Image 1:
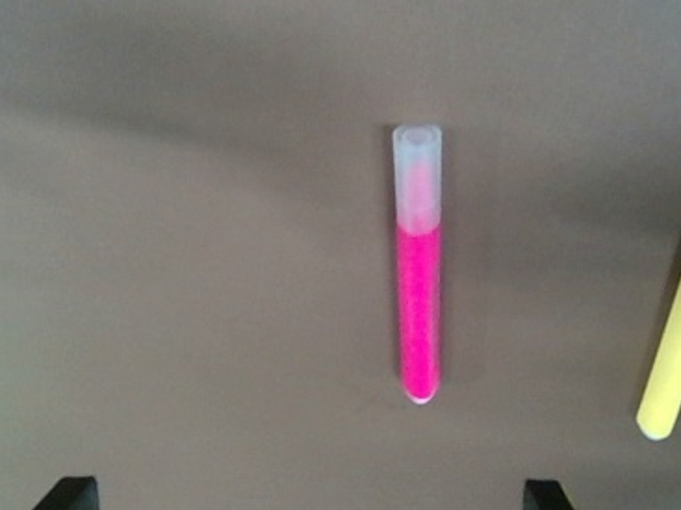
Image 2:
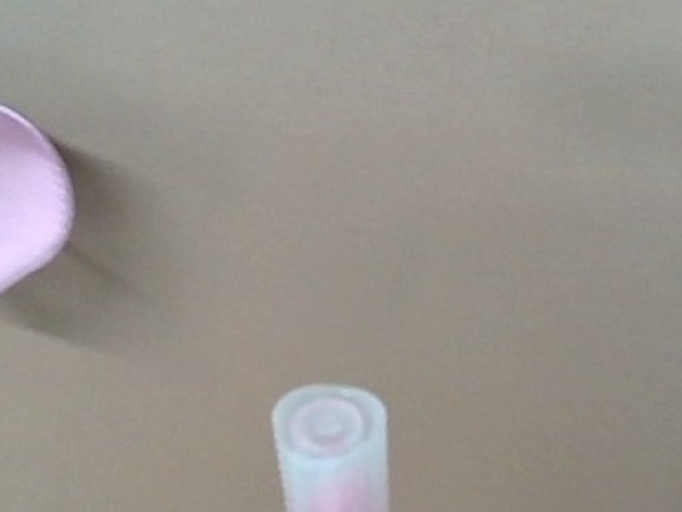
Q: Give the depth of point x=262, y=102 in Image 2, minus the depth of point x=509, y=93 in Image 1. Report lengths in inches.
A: 6.7 inches
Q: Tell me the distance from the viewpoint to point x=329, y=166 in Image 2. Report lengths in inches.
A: 15.4 inches
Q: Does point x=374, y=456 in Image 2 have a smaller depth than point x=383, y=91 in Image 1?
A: yep
